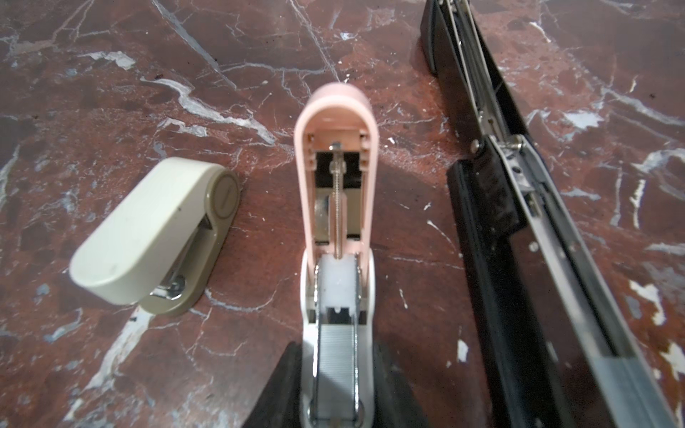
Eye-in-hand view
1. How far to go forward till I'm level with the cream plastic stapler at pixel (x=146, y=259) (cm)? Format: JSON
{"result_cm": 0.6}
